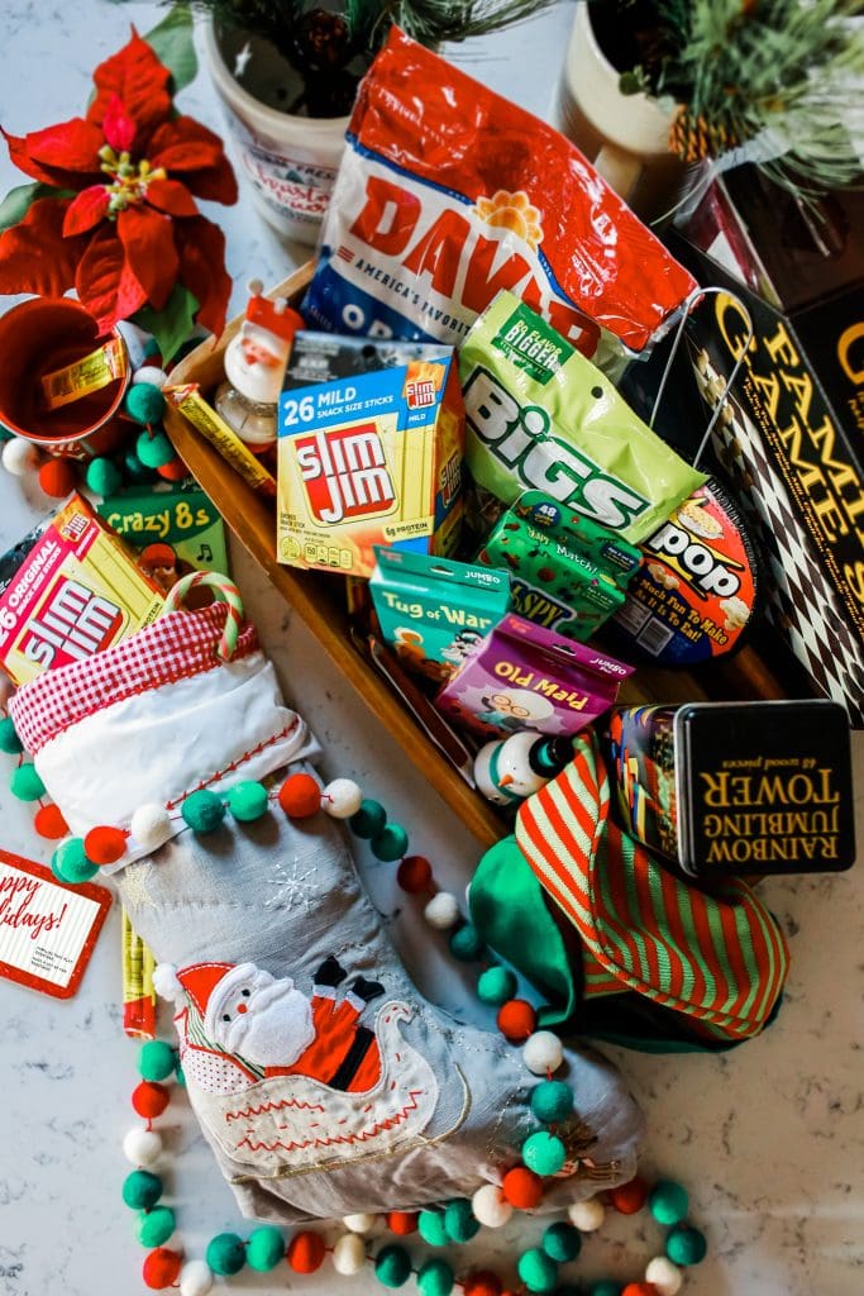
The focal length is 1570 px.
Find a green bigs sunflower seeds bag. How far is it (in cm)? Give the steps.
Pixel: (562, 427)
Opposite edges: (467, 338), (663, 520)
Size in pixels = sqrt((663 - 467)^2 + (520 - 338)^2) = 267 px
Actual size ≈ 16.0 cm
Depth = focal length * actual size / size in pixels = 1570 * 16.0 / 267 = 94.1 cm
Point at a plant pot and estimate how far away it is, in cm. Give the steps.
Pixel: (276, 136)
Opposite edges: (209, 18), (315, 241)
Size in pixels = sqrt((315 - 209)^2 + (241 - 18)^2) = 247 px
Actual size ≈ 15.0 cm
Depth = focal length * actual size / size in pixels = 1570 * 15.0 / 247 = 95.3 cm
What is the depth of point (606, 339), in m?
0.957
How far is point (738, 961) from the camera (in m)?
0.982
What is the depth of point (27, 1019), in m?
1.101
